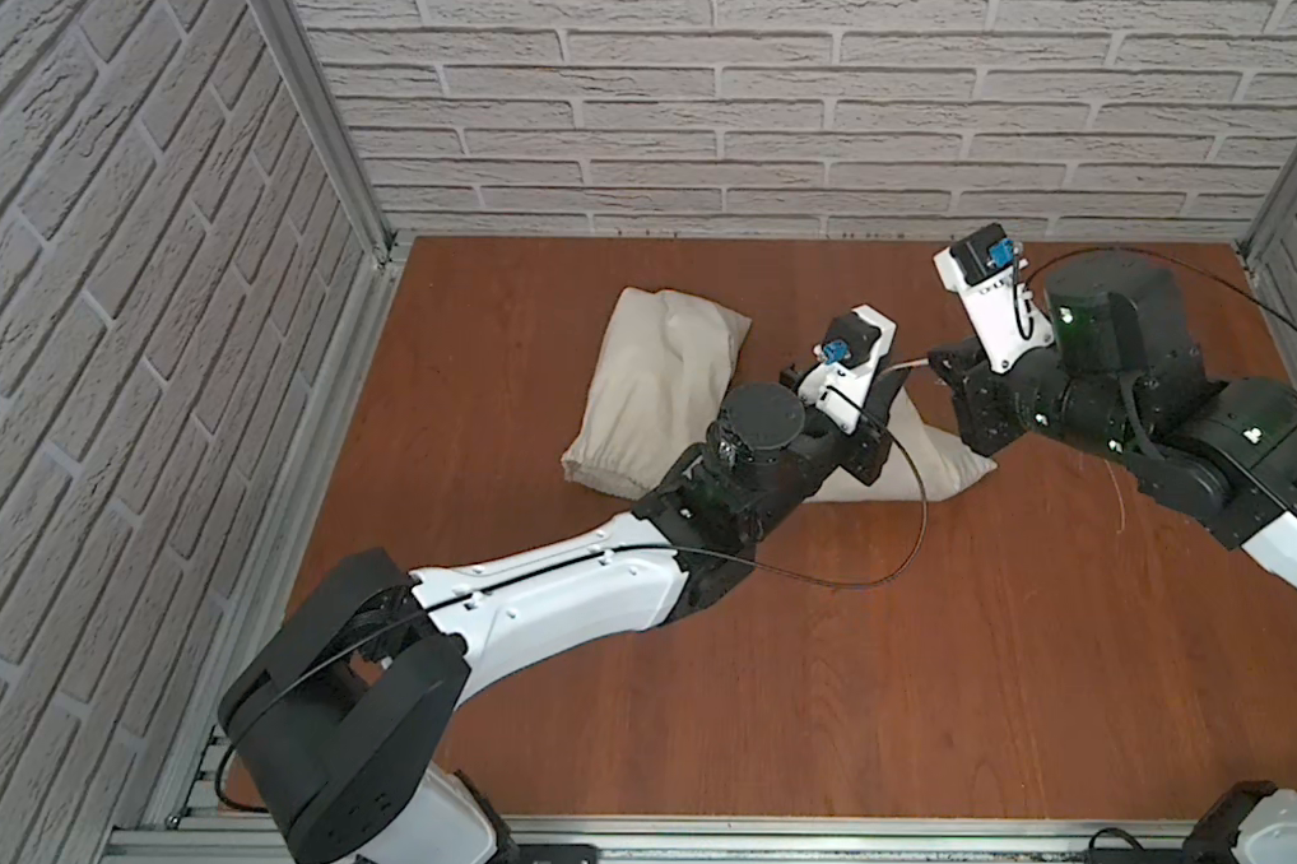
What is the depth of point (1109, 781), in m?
0.822
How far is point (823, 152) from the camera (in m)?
1.161
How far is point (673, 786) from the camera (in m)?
0.817
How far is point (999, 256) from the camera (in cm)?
59.0
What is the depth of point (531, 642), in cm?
51.3
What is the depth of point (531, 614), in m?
0.505
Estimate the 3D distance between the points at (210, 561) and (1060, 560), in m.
0.853
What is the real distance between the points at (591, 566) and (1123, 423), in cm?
32.4
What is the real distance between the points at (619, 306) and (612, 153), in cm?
22.8
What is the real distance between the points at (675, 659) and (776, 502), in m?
0.304
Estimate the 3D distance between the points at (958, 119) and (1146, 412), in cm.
68.6
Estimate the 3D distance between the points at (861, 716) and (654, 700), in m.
0.192
